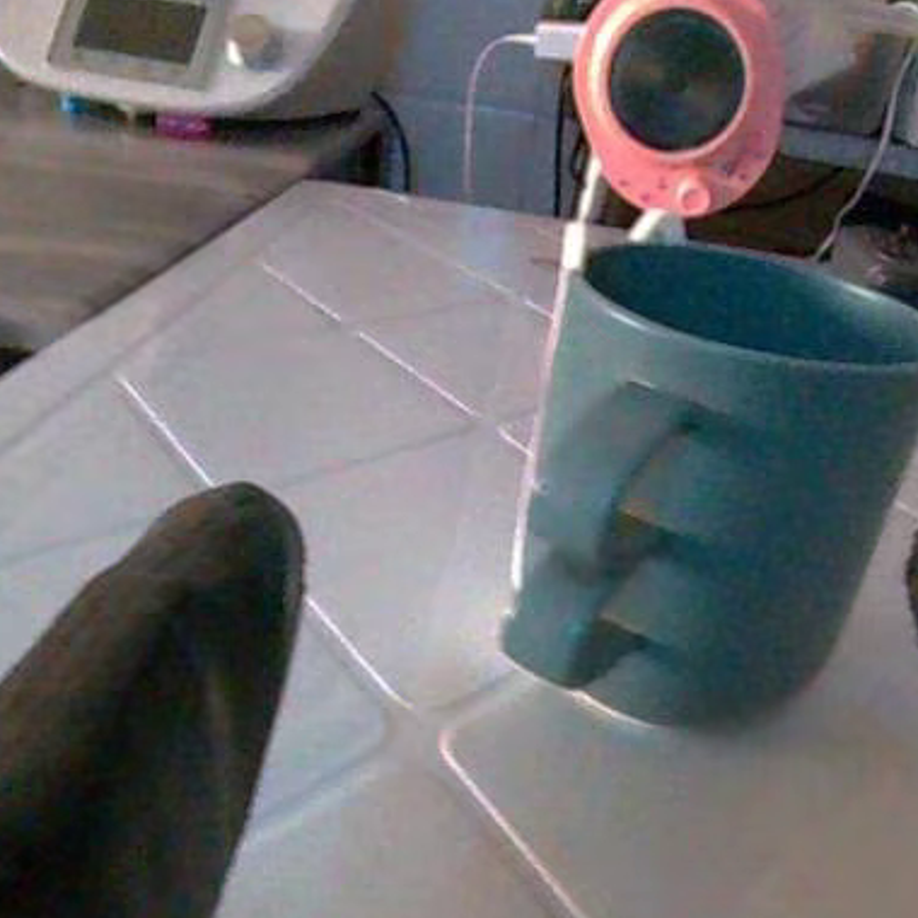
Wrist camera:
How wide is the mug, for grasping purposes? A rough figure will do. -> 75 millimetres
